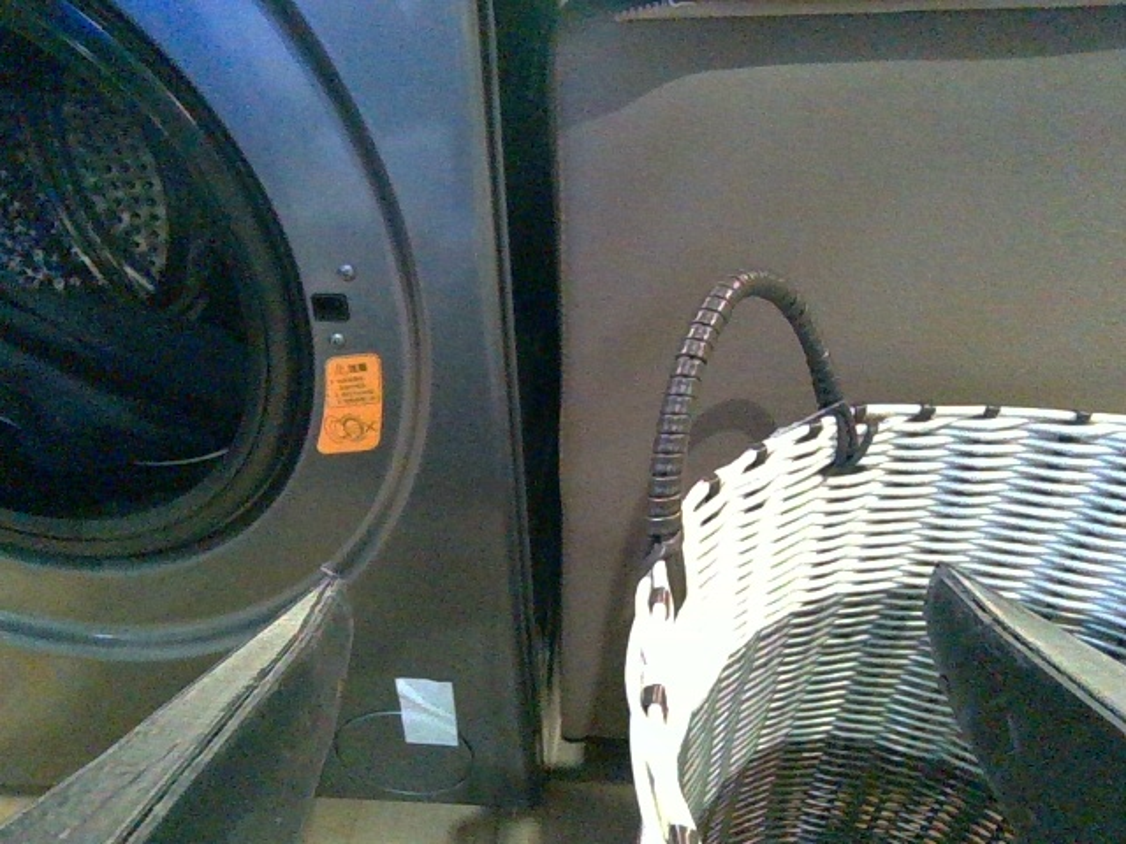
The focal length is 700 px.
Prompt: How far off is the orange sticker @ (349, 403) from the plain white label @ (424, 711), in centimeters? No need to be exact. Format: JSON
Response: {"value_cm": 25}

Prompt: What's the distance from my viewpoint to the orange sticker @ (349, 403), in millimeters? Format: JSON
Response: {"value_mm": 380}

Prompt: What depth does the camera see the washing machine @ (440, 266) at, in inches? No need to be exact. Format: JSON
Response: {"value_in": 13}

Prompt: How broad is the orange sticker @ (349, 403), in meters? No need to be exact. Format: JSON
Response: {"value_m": 0.03}

